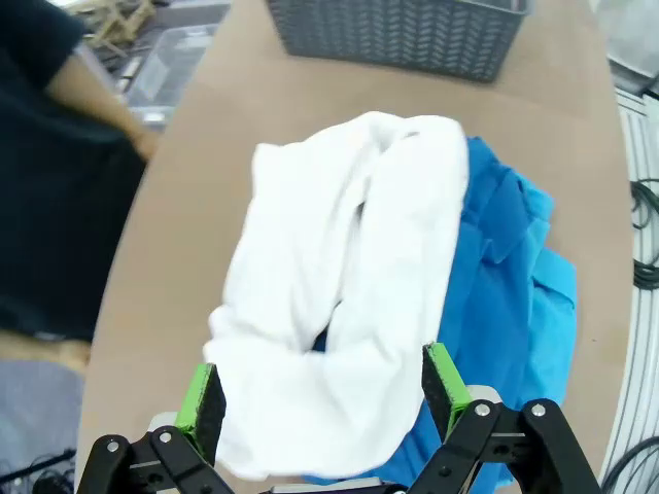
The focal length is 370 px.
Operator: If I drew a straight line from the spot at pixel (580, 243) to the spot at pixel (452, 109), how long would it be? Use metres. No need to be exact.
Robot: Around 0.21 metres
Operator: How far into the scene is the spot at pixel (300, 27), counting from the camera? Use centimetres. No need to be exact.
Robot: Around 38 centimetres
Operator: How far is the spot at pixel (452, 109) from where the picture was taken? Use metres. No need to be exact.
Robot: Around 0.40 metres
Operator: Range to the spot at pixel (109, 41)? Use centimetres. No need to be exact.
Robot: Around 171 centimetres
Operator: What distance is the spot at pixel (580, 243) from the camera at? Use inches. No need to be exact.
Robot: Around 13 inches
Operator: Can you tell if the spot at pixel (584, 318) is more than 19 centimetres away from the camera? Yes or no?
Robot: Yes
